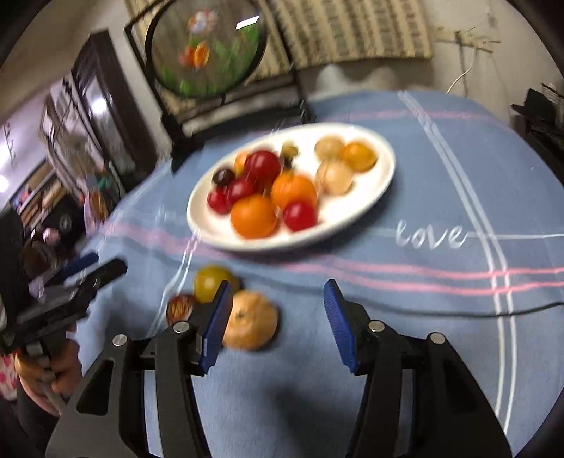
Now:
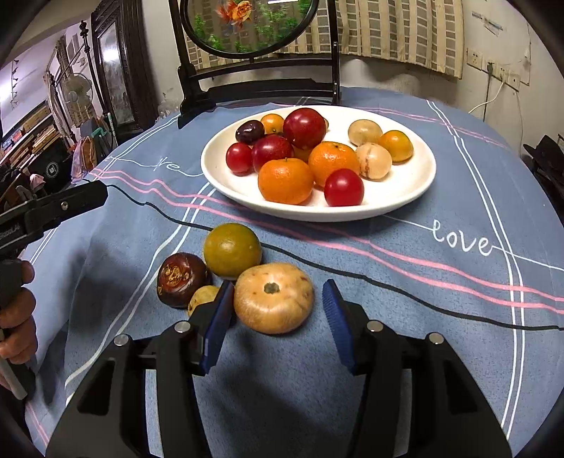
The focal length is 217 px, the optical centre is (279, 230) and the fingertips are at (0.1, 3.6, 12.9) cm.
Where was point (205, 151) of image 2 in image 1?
[191, 199]
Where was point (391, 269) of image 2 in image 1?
[352, 280]
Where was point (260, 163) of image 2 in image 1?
[231, 206]
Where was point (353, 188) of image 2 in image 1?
[306, 213]
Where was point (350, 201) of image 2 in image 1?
[307, 224]
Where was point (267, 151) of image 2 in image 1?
[236, 193]
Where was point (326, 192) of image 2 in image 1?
[286, 221]
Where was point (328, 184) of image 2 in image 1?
[284, 214]
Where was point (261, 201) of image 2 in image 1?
[233, 240]
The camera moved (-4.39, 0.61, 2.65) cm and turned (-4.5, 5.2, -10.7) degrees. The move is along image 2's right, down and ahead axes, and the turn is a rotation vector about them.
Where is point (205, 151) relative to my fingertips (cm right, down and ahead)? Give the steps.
In image 1: (191, 199)
Lens distortion: small
Without the rotation = (191, 199) rotated by (4.5, -5.2, 10.7) degrees = (175, 161)
Shift in x = 175 - 205 = -30 px
Pixels from centre = 175 - 279 = -104 px
Depth = (focal length * move right - pixels from centre * move ahead) / shift = (217 * (-4.39) - (-104) * 2.65) / (-30) = (-952.63 - (-275.6)) / (-30) = -677.03 / (-30) = 22.6 cm
Right of the camera ~ -8.5 cm
Down from the camera ~ -9.0 cm
From the fingertips = (right, down, depth) - fingertips = (-8.5, -9.0, 22.6) - (0.1, 3.6, 12.9) = (-8.6, -12.6, 9.7) cm
Would the fingertips close on that exact spot? no
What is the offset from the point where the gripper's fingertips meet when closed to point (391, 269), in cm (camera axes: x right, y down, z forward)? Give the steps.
In image 1: (352, 280)
Lens distortion: too large to triangulate
Depth by eye ~ 13.3 cm
Right of the camera ~ 7.7 cm
Down from the camera ~ 2.7 cm
From the fingertips = (right, down, depth) - fingertips = (7.7, 2.7, 13.3) - (0.1, 3.6, 12.9) = (7.6, -0.9, 0.4) cm
Would the fingertips close on that exact spot? no
